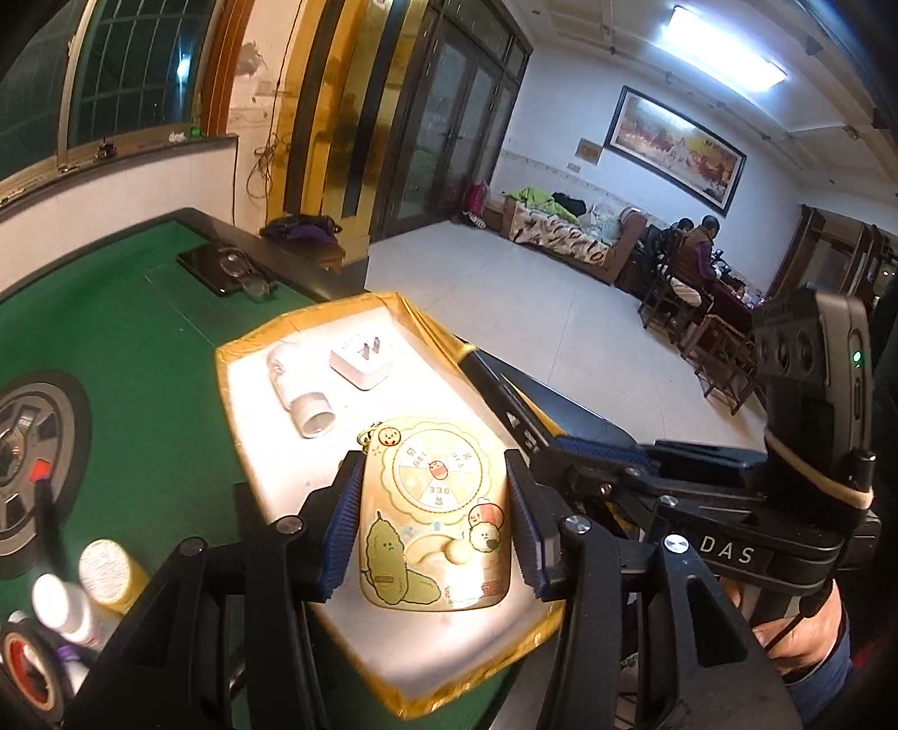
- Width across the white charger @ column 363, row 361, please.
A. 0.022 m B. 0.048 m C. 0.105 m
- B. 0.048 m
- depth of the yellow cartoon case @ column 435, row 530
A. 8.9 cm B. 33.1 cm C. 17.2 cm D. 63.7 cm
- A. 8.9 cm
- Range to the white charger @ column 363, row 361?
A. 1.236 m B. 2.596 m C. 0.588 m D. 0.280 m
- D. 0.280 m
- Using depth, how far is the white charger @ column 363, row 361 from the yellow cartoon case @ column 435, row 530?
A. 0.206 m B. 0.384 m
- A. 0.206 m
